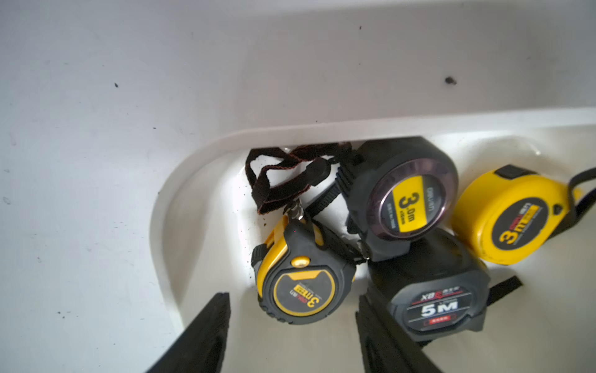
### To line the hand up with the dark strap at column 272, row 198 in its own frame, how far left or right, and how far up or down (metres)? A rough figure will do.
To center the dark strap at column 272, row 198 on the tool axis, the gripper moves 0.01 m to the left and 0.03 m up.

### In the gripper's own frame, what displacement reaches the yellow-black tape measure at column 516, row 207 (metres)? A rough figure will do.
Shift 0.13 m to the right, 0.02 m up and 0.04 m forward.

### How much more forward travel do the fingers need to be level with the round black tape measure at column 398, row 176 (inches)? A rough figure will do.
Estimated 1 in.

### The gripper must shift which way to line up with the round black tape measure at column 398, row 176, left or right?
Looks like right.

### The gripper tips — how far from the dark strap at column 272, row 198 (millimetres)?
It's 50 mm.

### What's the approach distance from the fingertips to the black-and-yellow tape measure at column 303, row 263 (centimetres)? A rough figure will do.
Close to 3 cm.

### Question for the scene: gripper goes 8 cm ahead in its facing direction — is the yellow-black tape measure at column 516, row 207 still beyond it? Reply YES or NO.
NO

